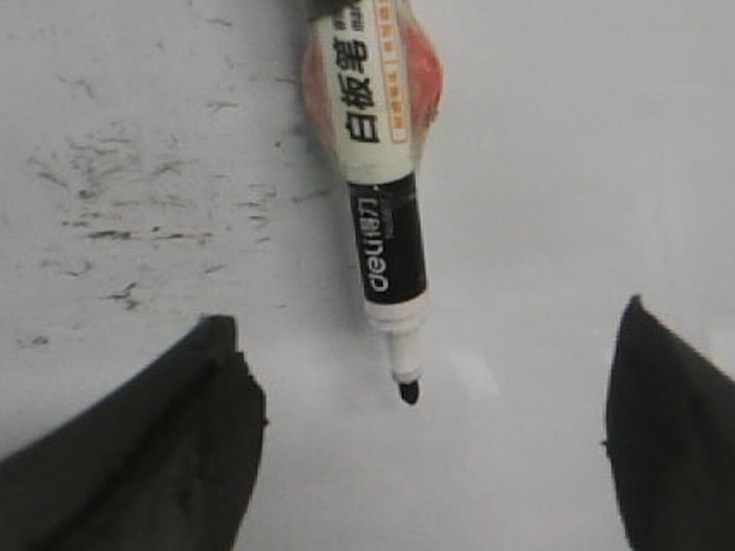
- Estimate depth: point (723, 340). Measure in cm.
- 22.2 centimeters
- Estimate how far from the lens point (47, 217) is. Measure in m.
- 0.194 meters
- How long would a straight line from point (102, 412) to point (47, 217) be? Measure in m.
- 0.110 meters
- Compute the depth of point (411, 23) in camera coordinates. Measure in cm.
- 16.5 centimeters
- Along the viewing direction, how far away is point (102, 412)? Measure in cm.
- 9.6 centimeters
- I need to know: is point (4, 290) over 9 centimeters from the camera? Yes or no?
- yes
